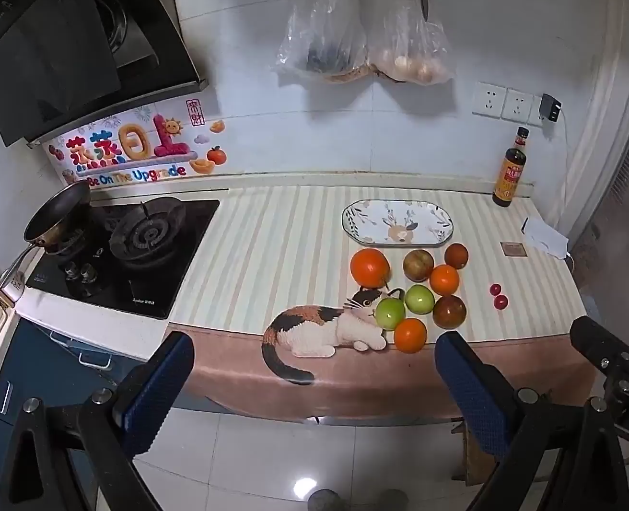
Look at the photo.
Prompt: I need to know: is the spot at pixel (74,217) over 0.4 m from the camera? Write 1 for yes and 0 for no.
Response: 1

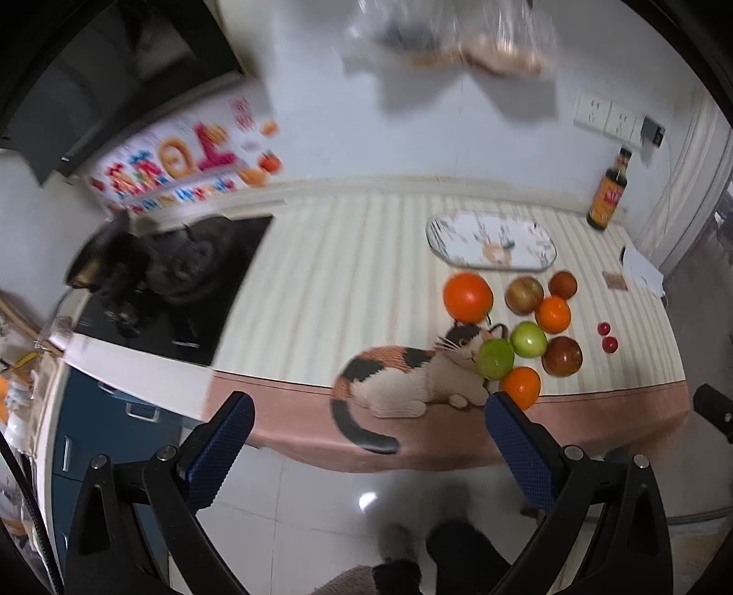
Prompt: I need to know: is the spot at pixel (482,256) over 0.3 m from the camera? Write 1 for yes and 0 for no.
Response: 1

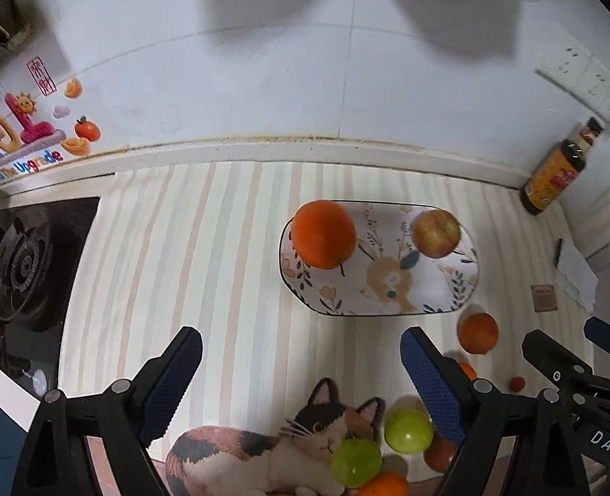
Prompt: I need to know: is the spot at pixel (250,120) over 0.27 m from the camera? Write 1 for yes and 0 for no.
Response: 1

